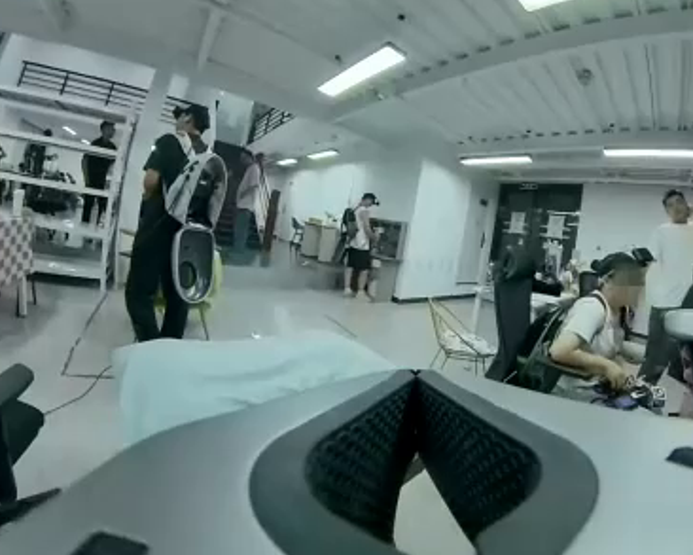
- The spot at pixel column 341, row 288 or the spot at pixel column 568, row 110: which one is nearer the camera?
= spot at pixel column 568, row 110
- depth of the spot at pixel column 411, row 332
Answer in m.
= 3.29
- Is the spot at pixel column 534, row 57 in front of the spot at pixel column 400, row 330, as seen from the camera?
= Yes.
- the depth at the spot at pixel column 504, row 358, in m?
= 1.19
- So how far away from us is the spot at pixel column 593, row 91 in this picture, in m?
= 1.74
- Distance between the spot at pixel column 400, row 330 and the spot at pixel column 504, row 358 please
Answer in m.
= 2.16
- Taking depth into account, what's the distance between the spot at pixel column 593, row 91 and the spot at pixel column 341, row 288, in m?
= 4.40
